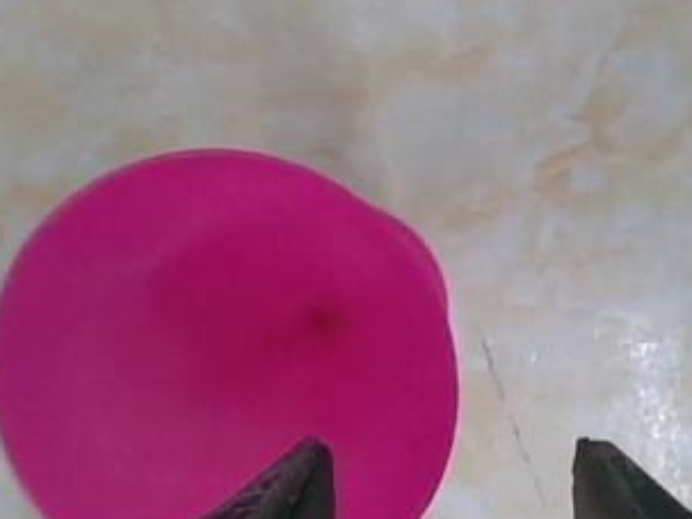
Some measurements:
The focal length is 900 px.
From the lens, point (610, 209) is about 312 millimeters away.
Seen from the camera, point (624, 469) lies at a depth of 119 millimeters.
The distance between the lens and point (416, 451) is 160 millimeters.
